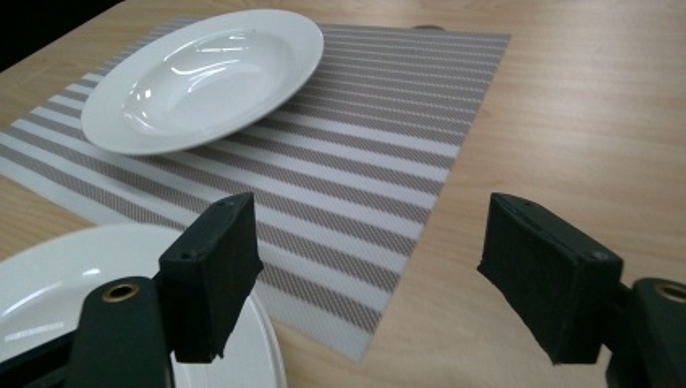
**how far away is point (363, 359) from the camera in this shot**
It's roughly 166 mm from the lens.

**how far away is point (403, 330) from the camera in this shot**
It's roughly 171 mm from the lens.

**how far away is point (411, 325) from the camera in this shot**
It's roughly 172 mm from the lens.

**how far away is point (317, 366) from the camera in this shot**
It's roughly 169 mm from the lens.

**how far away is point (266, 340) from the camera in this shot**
It's roughly 143 mm from the lens.

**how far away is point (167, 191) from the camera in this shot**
It's roughly 265 mm from the lens.

